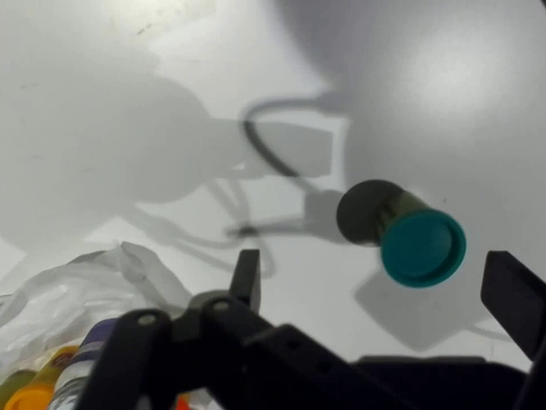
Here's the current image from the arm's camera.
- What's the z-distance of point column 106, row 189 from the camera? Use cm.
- 30 cm
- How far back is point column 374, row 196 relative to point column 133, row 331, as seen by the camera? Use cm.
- 19 cm
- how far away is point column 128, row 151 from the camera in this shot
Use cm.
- 29 cm
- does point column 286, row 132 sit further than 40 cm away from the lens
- nope
